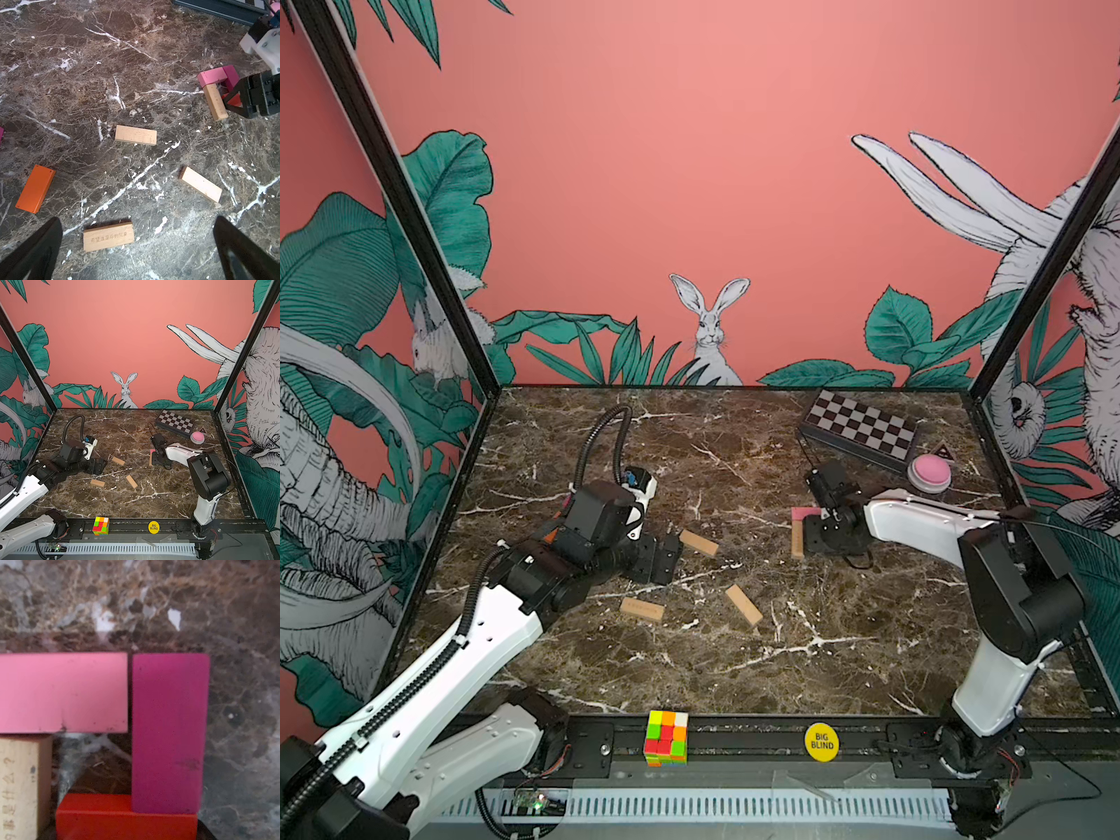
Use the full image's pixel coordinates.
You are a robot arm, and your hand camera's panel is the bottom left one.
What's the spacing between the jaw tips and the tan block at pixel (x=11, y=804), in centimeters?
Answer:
5.4
